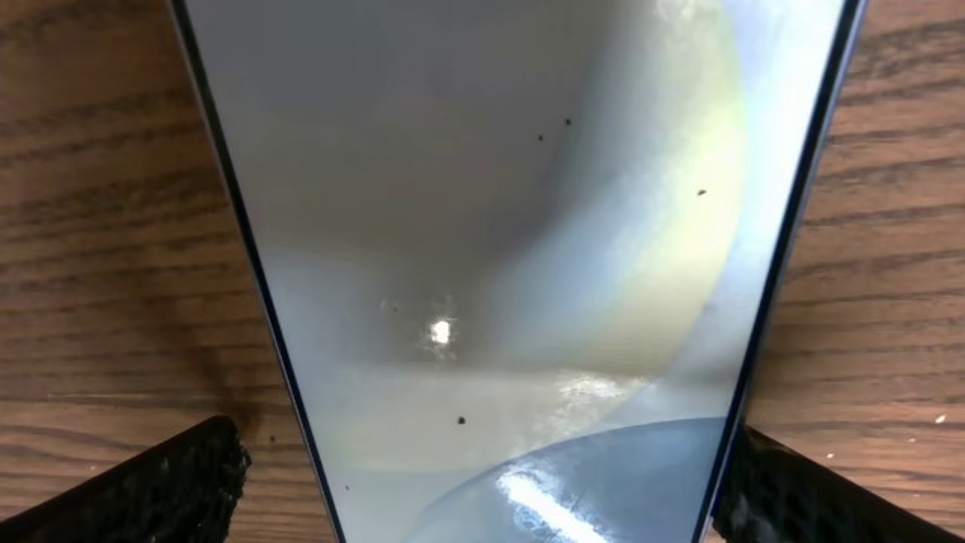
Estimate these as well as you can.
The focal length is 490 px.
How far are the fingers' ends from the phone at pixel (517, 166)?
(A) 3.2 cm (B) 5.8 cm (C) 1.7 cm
(B) 5.8 cm
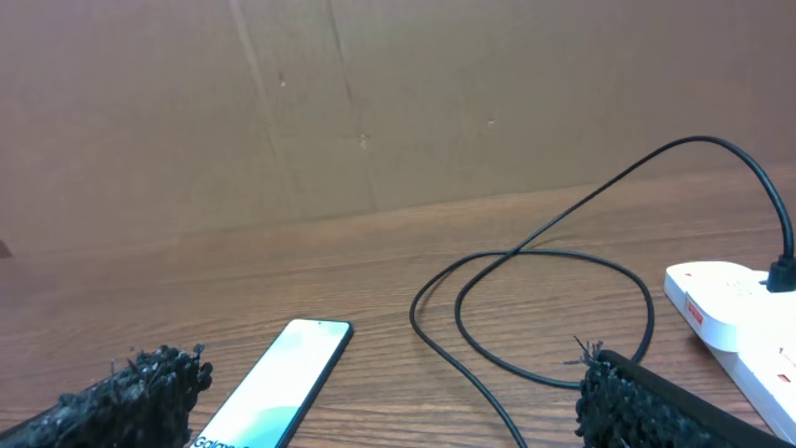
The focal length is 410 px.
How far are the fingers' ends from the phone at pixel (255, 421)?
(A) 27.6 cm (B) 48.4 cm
(A) 27.6 cm
